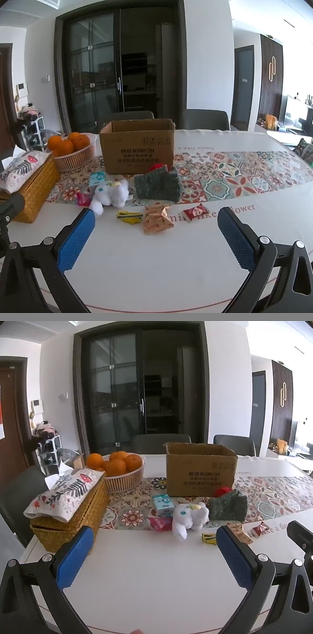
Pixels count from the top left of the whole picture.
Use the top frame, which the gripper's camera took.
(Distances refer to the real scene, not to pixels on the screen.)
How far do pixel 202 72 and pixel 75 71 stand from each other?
4.960 feet

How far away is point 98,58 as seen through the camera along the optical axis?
137.6 centimetres

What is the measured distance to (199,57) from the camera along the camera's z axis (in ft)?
4.39

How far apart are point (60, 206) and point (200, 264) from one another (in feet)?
1.34

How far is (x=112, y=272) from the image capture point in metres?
0.21

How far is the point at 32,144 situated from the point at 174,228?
2.10 metres

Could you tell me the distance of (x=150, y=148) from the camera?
450 mm

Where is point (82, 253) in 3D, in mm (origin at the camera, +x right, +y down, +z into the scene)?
(-164, 209, 244)

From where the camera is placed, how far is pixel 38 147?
1.51 m

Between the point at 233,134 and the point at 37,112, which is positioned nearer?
the point at 233,134

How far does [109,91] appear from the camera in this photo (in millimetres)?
1592

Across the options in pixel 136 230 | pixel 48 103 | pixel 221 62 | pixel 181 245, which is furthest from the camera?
pixel 48 103

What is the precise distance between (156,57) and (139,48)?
9.62 inches

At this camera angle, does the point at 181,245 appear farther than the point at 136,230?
No

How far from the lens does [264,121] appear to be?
7.400 feet

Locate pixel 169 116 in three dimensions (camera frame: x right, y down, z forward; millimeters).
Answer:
(166, -531, 1900)

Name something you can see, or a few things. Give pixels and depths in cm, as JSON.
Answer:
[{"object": "fluffy white plush toy", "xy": [111, 192], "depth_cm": 34.4}, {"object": "open brown cardboard box", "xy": [137, 150], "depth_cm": 45.4}, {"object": "small tissue packet", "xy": [97, 179], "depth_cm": 43.3}, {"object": "white desk", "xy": [153, 264], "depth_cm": 23.3}]

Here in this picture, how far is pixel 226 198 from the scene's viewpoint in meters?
0.38
